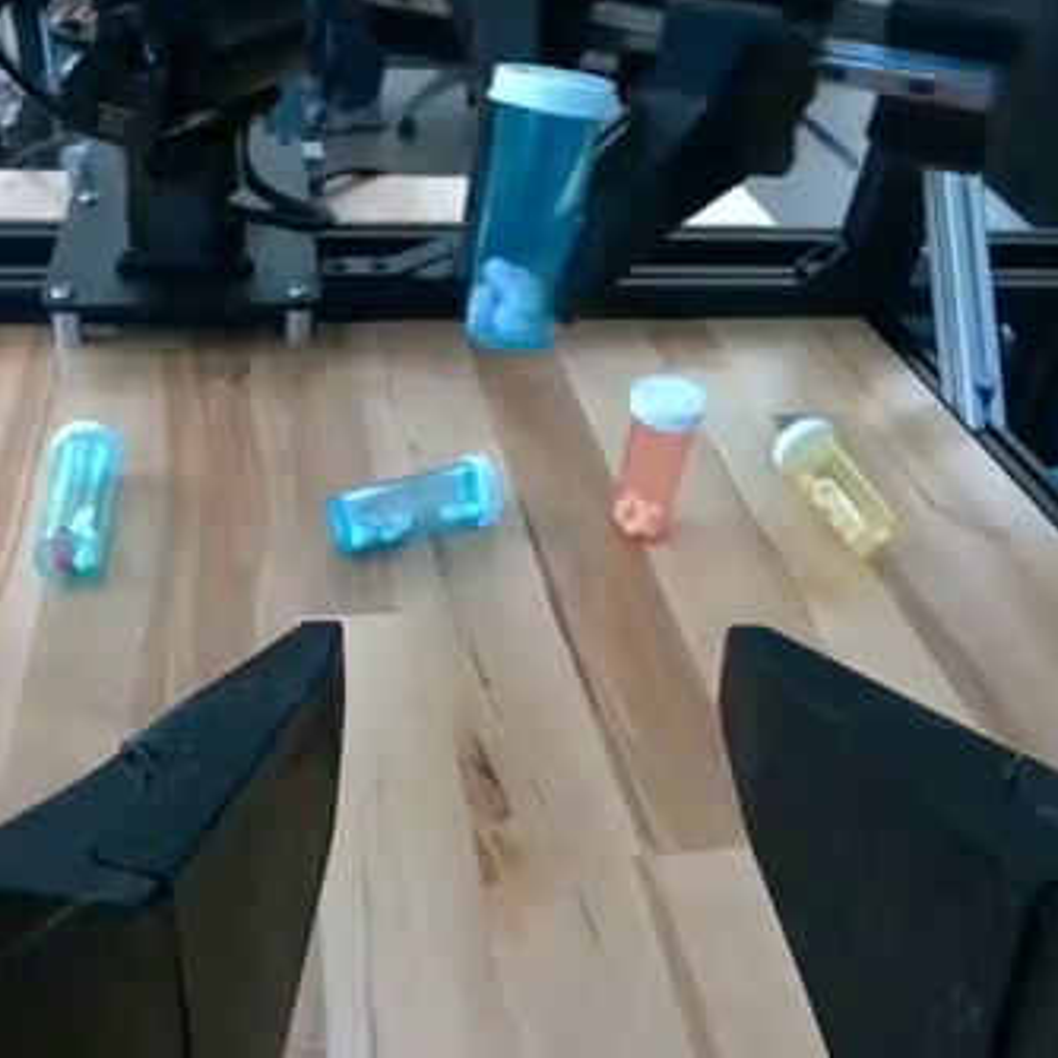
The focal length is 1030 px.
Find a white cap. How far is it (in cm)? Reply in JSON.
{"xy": [549, 90], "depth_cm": 18.5}
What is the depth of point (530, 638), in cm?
35.3
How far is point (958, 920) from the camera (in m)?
0.067
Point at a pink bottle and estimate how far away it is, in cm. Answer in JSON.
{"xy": [666, 403], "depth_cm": 36.4}
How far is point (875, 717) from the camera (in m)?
0.082
